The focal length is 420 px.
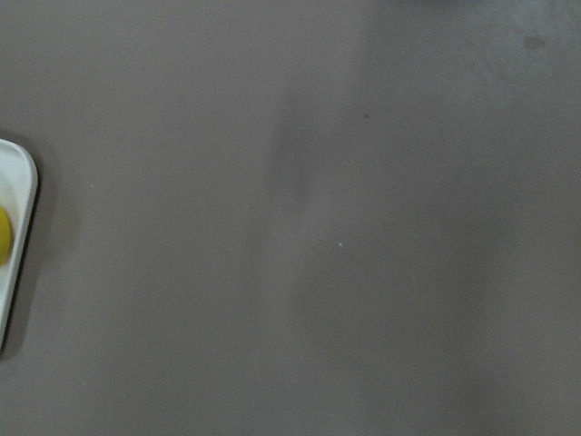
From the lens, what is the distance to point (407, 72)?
291 millimetres

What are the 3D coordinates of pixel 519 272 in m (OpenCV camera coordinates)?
(0.148, 0.036, 0.273)

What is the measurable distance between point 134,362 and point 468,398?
10.30 inches

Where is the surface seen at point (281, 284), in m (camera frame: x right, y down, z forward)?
(-0.007, 0.051, 0.317)

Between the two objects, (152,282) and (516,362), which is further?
(152,282)

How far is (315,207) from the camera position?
310 millimetres

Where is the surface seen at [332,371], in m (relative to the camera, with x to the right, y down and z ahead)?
(0.030, 0.113, 0.307)

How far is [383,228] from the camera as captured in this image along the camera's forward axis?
0.296 m

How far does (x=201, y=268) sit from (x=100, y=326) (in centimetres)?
11.2

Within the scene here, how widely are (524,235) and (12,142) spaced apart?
435 mm

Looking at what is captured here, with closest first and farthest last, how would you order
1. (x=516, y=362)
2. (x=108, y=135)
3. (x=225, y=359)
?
1. (x=516, y=362)
2. (x=225, y=359)
3. (x=108, y=135)

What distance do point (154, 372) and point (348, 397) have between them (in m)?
0.161

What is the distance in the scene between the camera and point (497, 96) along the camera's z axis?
27.5cm

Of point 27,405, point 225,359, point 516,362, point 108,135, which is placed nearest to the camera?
point 516,362

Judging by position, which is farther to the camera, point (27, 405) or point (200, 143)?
point (27, 405)

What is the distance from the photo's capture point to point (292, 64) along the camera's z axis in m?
0.313

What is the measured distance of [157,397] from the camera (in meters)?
0.348

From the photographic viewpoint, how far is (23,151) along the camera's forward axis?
0.374 meters

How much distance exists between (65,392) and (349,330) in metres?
0.264

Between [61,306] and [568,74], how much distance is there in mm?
432

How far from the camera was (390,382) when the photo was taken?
29.6 cm

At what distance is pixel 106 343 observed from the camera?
14.24 inches

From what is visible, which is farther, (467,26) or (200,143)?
(200,143)
